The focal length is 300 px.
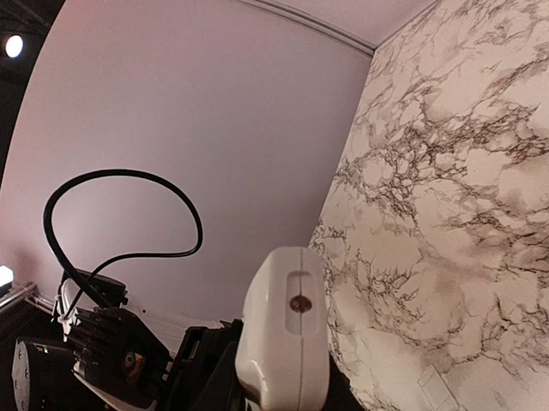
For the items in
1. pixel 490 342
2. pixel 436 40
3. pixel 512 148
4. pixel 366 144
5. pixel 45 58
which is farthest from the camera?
pixel 45 58

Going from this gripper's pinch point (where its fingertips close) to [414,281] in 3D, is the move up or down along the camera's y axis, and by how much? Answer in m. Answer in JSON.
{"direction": "down", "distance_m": 0.035}

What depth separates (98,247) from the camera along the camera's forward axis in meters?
0.700

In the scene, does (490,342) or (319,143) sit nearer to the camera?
(490,342)

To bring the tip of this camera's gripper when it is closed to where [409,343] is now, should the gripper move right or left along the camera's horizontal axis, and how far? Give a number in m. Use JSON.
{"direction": "right", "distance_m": 0.144}

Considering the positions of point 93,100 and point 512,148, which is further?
point 93,100

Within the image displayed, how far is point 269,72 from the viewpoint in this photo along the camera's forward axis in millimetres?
718

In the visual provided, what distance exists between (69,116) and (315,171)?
685mm

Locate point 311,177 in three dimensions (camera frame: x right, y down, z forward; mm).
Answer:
(112, -65, 744)

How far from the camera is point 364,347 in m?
0.331

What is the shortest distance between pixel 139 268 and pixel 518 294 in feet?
2.548

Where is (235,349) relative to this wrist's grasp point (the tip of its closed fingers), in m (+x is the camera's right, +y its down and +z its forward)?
(-0.012, -0.005, -0.009)

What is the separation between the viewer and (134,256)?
0.706m

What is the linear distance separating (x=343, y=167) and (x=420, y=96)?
0.893 ft

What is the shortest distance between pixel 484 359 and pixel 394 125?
39.6 centimetres

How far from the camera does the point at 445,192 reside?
28.9 centimetres

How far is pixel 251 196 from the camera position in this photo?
2.404ft

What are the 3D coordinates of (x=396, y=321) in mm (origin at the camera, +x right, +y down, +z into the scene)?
(146, 133, 294)

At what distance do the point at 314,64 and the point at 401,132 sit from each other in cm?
40.5

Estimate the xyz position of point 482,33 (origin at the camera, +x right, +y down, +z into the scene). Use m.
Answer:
(0.276, -0.218, 0.266)

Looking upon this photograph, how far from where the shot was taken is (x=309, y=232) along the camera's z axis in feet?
2.461

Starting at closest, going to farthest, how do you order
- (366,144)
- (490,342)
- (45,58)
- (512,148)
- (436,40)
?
(490,342) → (512,148) → (436,40) → (366,144) → (45,58)

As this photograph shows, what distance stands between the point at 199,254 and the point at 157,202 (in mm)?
170

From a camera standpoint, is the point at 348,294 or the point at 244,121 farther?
the point at 244,121

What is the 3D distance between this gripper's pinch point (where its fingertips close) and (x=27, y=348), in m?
0.169

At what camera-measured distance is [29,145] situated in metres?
0.652

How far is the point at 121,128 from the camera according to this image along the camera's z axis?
2.238 ft
